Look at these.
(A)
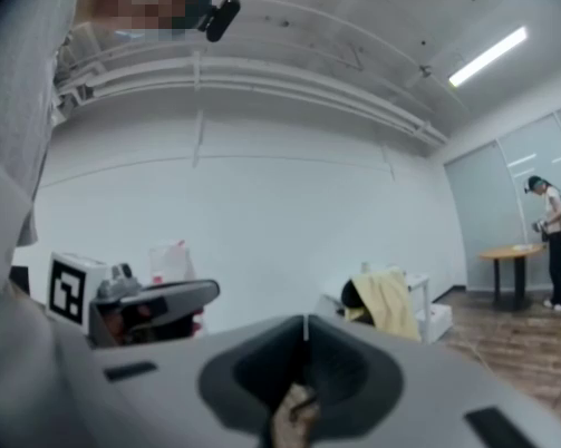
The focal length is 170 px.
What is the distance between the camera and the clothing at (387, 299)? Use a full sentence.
Relative to the camera, the clothing at (387, 299) sits at a depth of 50 cm.
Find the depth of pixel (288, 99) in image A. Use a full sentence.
The image puts pixel (288, 99) in image A at a depth of 201 cm.
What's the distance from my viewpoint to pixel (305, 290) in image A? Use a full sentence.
In camera coordinates, pixel (305, 290) in image A has a depth of 146 cm.
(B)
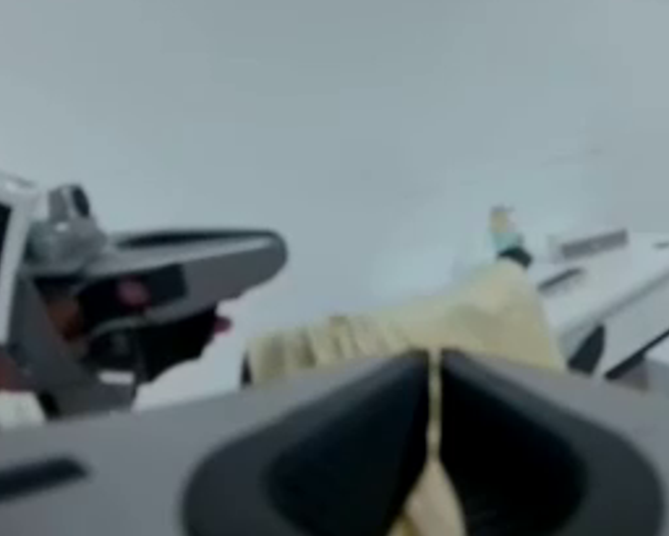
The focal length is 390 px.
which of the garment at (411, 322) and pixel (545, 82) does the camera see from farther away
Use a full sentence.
Depth comparison of the garment at (411, 322) and pixel (545, 82): the farther is pixel (545, 82).
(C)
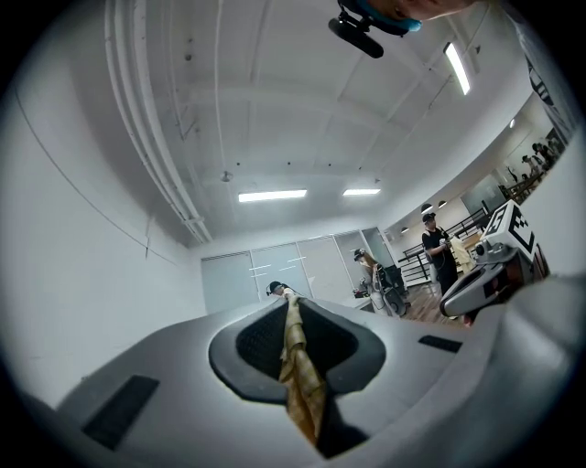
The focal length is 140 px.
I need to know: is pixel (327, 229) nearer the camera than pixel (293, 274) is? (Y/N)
N.
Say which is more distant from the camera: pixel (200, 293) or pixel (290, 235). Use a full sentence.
When pixel (200, 293) and pixel (290, 235) are compared by camera distance, the farther is pixel (290, 235).
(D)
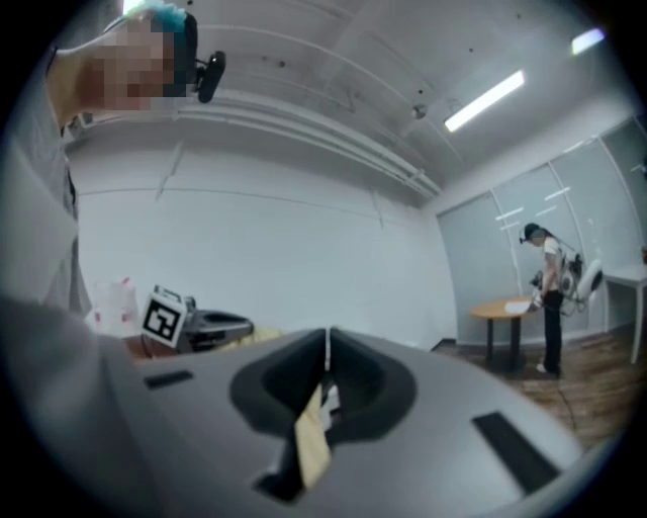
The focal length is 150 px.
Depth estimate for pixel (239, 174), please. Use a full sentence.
Pixel (239, 174) sits 129 cm from the camera.
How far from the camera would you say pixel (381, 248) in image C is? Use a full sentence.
The z-distance from the camera to pixel (381, 248) in image C is 420 cm.
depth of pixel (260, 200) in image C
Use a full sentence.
Pixel (260, 200) in image C is at a depth of 359 cm.
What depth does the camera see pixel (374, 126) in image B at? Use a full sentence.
The z-distance from the camera to pixel (374, 126) in image B is 124 cm.
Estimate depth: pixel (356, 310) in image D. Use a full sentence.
From where the picture was taken, pixel (356, 310) in image D is about 148 cm away.
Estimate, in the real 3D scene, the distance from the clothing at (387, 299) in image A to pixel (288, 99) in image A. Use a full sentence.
The 3D distance between the clothing at (387, 299) in image A and pixel (288, 99) in image A comes to 250 cm.
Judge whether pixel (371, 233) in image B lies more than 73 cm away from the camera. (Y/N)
Y.
